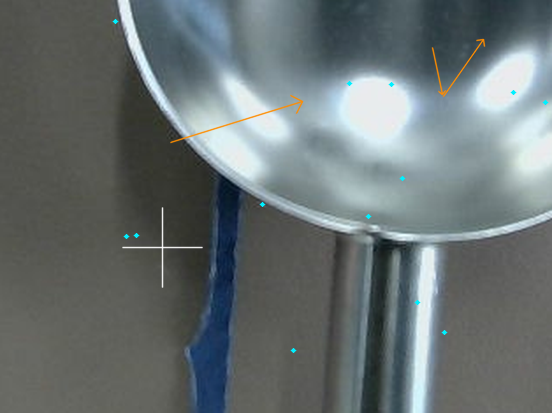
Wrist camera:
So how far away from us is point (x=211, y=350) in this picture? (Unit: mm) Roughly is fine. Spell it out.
One hundred eighty-four millimetres
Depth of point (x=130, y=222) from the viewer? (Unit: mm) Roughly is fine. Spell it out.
One hundred eighty-one millimetres
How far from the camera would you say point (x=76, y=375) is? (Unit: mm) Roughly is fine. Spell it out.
One hundred eighty-five millimetres
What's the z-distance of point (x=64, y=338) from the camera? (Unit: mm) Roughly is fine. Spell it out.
One hundred eighty-four millimetres
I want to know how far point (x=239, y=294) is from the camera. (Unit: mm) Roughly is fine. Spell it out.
One hundred eighty-two millimetres
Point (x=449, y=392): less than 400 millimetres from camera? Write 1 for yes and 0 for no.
1
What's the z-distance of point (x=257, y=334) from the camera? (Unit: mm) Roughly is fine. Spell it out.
One hundred eighty-three millimetres
